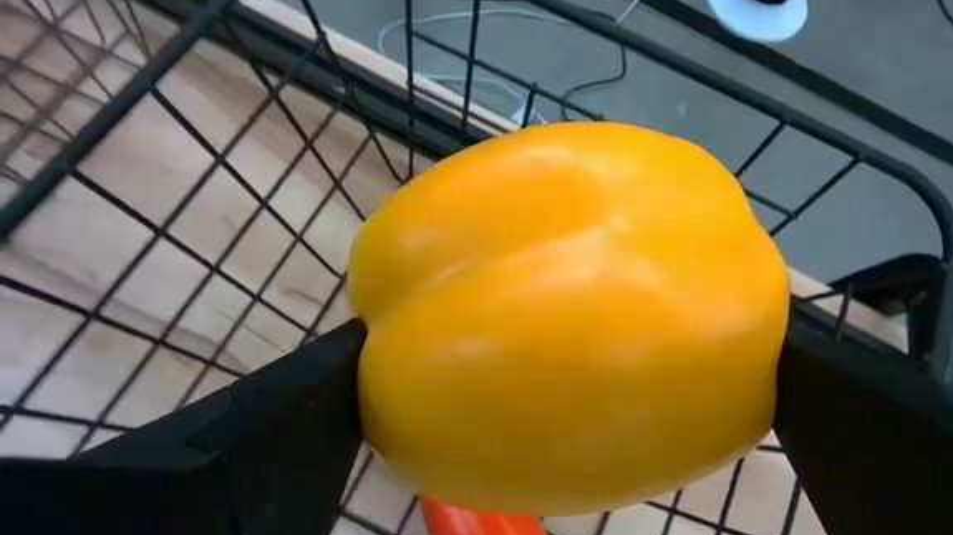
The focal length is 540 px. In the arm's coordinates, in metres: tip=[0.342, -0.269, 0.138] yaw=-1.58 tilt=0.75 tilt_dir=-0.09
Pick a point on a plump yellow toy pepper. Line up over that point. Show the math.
Plump yellow toy pepper: pixel (569, 275)
Going straight down, the gripper lands at: (581, 346)
Gap right in the picture ≈ -0.007 m
Gap up in the picture ≈ 0.005 m
Picture right, in the arm's axes = (cos(yaw), sin(yaw)) = (cos(-1.58), sin(-1.58)) = (-0.009, -1.000)
Picture up, in the arm's axes = (-sin(yaw), cos(yaw)) = (1.000, -0.009)
Move = gap right · picture right + gap up · picture up = -0.007 · (-0.009, -1.000) + 0.005 · (1.000, -0.009) = (0.005, 0.007) m
Target = tip + move = (0.342, -0.269) + (0.005, 0.007) = (0.347, -0.262) m
Distance to move = √(0.005² + 0.007²) = 0.009 m
Lined up before the move (within 0.02 m)? 0.009 < 0.02, so yes
